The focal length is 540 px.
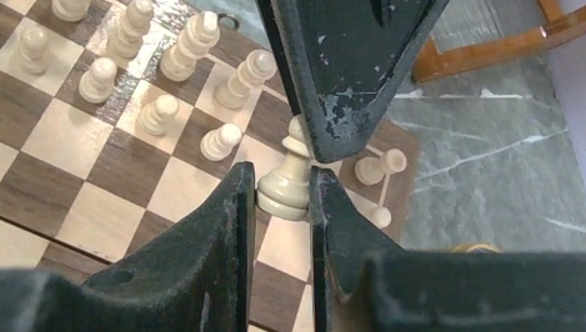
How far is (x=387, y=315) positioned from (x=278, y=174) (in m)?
0.109

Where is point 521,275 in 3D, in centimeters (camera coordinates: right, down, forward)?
(1.4, 0.7, 3.4)

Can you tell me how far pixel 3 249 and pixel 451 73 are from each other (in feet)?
1.044

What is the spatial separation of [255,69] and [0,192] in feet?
0.406

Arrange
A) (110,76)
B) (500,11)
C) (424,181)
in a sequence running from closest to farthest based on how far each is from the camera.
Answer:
(110,76)
(424,181)
(500,11)

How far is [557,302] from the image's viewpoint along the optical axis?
1.29 inches

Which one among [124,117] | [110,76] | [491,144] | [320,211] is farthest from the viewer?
[491,144]

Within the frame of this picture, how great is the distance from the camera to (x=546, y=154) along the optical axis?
0.448 metres

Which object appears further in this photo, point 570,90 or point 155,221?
point 570,90

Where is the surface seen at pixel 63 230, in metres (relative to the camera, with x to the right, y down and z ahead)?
(-0.101, 0.028, 0.244)

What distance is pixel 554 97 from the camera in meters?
0.472

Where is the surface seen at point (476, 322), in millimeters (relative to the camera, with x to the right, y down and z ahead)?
(11, 9, 32)

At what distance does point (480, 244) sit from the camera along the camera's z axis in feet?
1.276

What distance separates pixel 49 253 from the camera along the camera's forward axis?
9.45 inches

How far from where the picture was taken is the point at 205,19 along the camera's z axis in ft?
0.785

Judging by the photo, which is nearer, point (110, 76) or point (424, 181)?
point (110, 76)

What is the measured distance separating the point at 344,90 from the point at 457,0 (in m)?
0.346

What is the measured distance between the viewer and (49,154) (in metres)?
0.248

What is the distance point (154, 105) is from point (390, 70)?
0.153 m

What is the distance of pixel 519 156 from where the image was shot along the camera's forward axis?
432 millimetres

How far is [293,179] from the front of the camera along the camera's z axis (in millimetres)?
139

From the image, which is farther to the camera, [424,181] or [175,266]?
[424,181]

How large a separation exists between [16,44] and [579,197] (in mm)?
431
